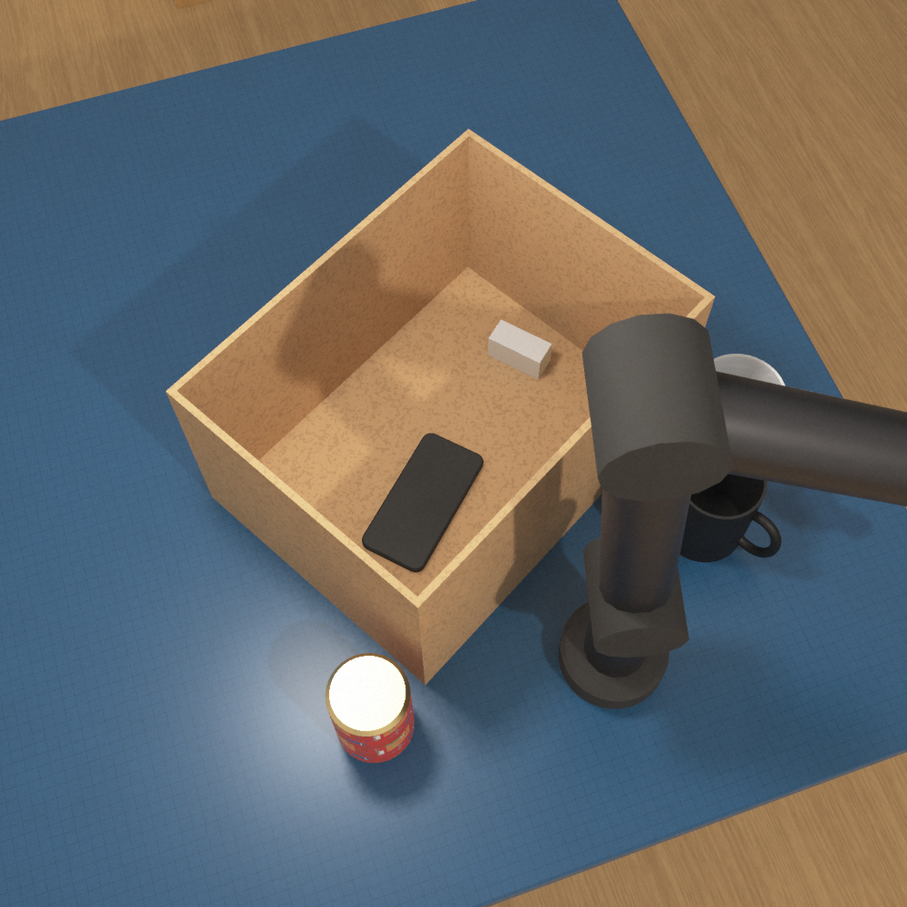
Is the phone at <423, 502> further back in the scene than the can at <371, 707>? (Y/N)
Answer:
Y
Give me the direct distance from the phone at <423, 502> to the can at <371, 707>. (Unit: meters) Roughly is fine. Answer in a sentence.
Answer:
Between the phone at <423, 502> and the can at <371, 707>, the distance is 0.3 metres.
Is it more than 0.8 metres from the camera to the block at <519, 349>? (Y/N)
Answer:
Y
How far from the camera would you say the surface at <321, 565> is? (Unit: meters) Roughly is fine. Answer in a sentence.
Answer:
The surface at <321, 565> is at a depth of 1.1 metres.
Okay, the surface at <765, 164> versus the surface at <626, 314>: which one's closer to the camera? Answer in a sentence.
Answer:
Between the surface at <626, 314> and the surface at <765, 164>, the nearer to the camera turns out to be the surface at <626, 314>.
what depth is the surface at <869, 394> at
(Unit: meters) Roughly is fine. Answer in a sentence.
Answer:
The distance from the camera to the surface at <869, 394> is 2.1 metres.
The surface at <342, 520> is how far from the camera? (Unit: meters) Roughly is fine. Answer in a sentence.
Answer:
The estimated depth of the surface at <342, 520> from the camera is 1.2 metres.
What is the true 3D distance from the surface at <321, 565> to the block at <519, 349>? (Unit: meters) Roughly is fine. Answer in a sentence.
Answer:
The surface at <321, 565> and the block at <519, 349> are 0.3 metres apart.
